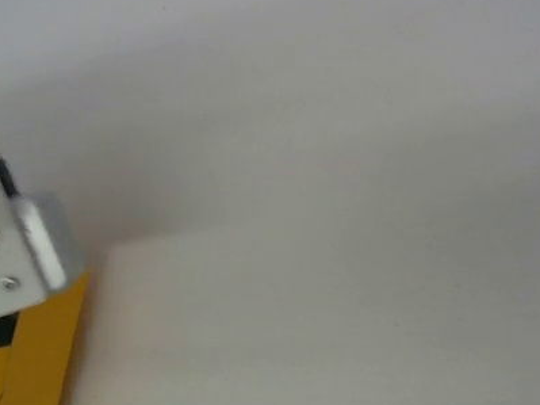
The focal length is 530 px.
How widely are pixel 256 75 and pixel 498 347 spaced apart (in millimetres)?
198

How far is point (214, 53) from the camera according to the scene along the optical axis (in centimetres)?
33.5

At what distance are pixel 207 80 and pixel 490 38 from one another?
162mm

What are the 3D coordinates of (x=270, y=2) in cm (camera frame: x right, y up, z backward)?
(0.0, 12.1, -32.9)

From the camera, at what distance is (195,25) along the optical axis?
35.1 centimetres

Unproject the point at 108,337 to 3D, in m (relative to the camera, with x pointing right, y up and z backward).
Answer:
(-0.090, -0.076, -0.297)

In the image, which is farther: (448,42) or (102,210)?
(102,210)

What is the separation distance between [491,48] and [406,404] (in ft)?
0.56

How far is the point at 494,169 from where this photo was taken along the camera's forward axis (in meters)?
0.23

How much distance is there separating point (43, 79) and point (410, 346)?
32.6 cm

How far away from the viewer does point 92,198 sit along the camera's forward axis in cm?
33.9

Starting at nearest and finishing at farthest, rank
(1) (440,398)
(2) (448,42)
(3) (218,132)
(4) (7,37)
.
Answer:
(1) (440,398) → (2) (448,42) → (3) (218,132) → (4) (7,37)

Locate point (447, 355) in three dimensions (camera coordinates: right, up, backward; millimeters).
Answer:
(75, -64, -215)

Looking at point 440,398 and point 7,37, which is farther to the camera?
point 7,37

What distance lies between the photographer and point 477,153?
0.786 ft

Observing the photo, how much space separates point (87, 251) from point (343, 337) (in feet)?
0.57

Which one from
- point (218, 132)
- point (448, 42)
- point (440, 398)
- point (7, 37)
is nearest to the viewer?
point (440, 398)

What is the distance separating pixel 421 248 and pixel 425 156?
0.149ft

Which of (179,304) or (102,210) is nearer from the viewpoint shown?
(179,304)

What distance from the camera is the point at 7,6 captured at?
45.7 cm

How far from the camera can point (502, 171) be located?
0.760ft

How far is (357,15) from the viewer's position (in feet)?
0.97

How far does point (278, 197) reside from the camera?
279mm
